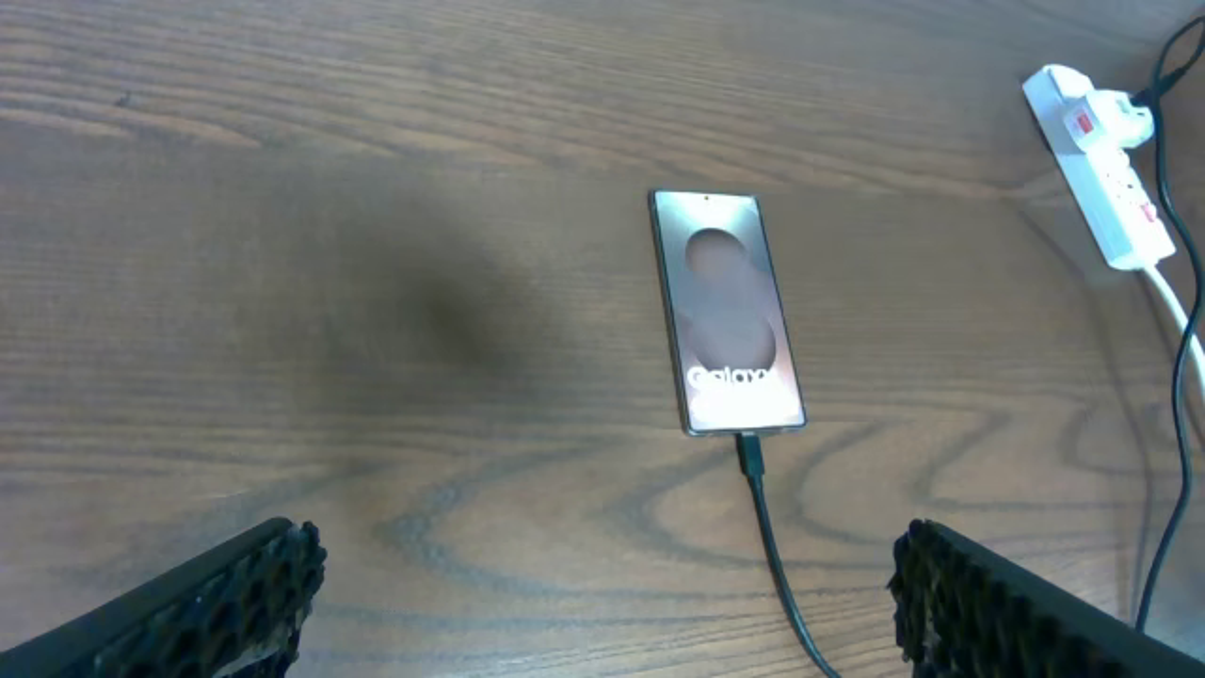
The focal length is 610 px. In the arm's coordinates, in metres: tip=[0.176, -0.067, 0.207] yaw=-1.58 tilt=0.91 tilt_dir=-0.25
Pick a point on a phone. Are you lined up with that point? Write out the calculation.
Phone: at (729, 345)
Going straight down, the gripper lands at: (467, 594)
Gap right in the picture: about 0.141 m
Gap up in the picture: about 0.140 m
Picture right, in the arm's axes = (cos(yaw), sin(yaw)) = (cos(-1.58), sin(-1.58)) = (-0.009, -1.000)
Picture up, in the arm's axes = (-sin(yaw), cos(yaw)) = (1.000, -0.009)
Move = gap right * picture right + gap up * picture up = 0.141 * (-0.009, -1.000) + 0.140 * (1.000, -0.009) = (0.139, -0.142) m
New position = tip + move = (0.176, -0.067) + (0.139, -0.142) = (0.315, -0.209) m
Distance to move = sqrt(0.139^2 + (-0.142)^2) = 0.199 m
Lined up (within 0.02 m)? 0.199 >= 0.02, so no
